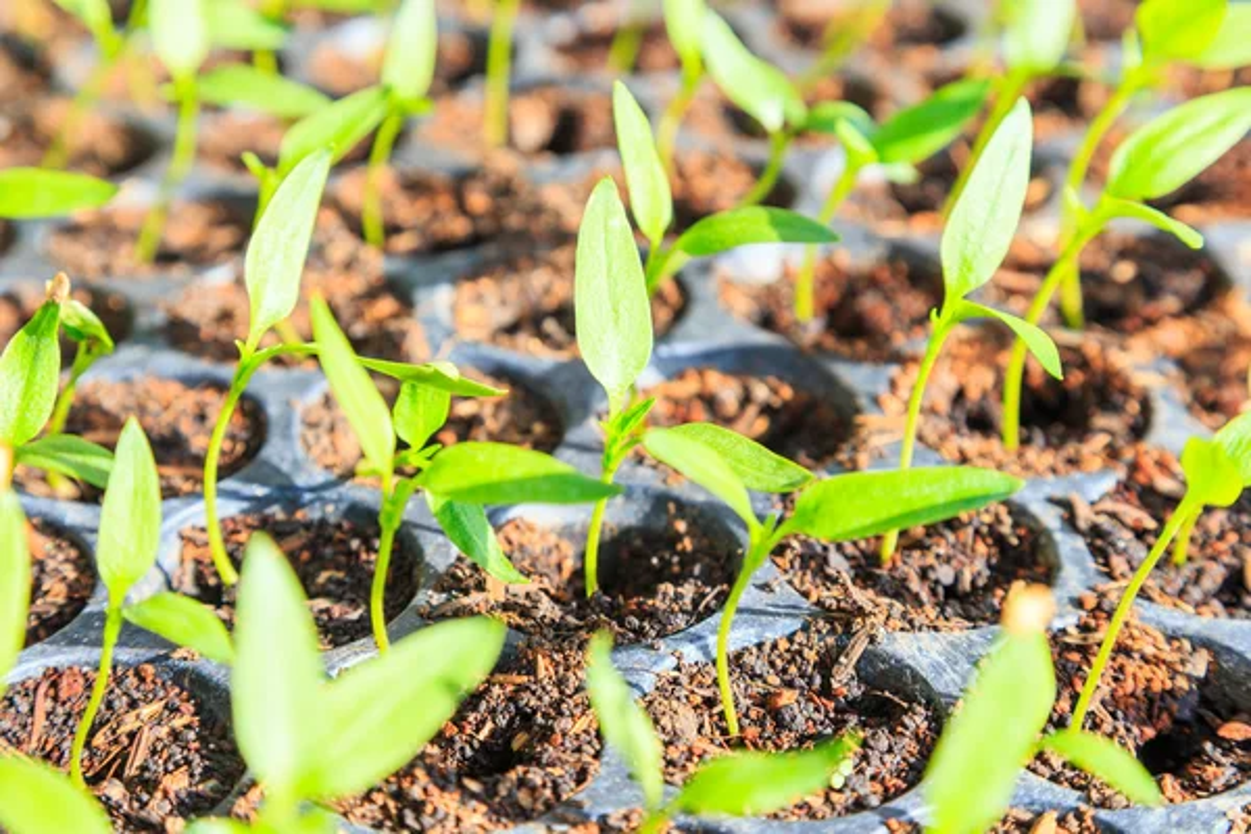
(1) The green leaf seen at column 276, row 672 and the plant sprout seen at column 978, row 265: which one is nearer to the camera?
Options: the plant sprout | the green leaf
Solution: the green leaf
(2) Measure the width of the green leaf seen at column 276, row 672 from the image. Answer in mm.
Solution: 8 mm
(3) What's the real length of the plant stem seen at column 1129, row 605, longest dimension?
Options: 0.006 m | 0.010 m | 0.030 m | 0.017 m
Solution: 0.030 m
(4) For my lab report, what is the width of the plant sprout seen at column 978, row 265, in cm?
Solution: 1.6 cm
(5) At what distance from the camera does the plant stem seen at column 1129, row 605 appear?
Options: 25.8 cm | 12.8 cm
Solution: 25.8 cm
